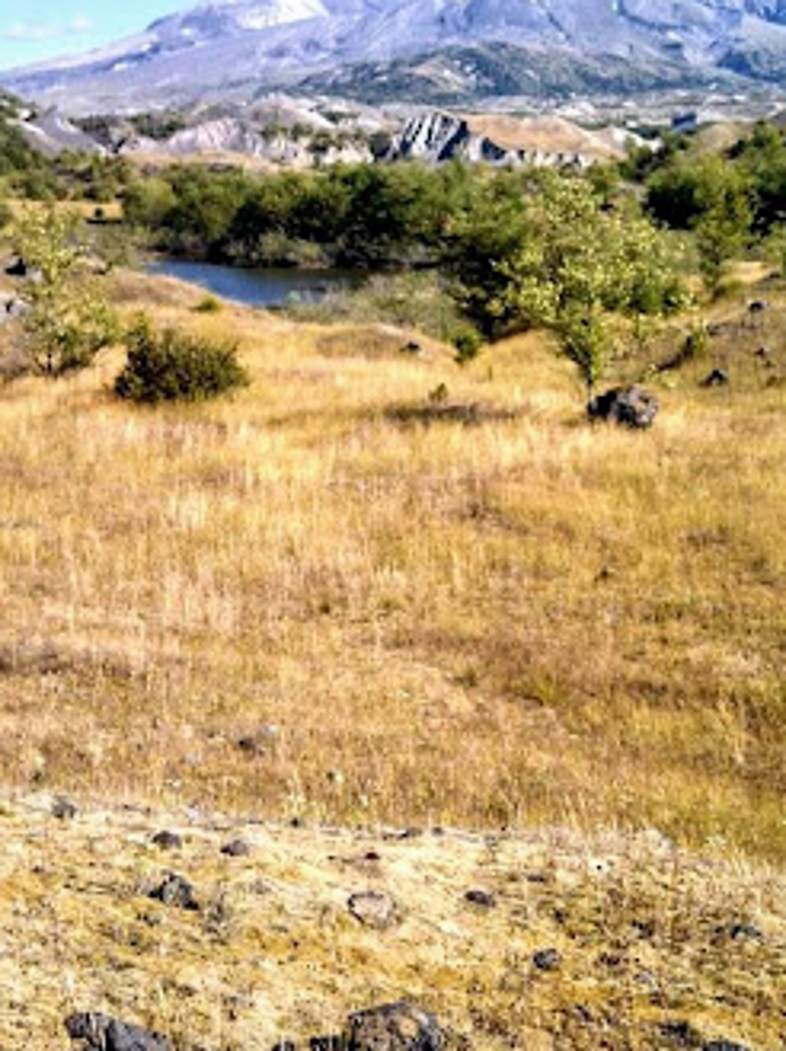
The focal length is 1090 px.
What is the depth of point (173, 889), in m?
4.443
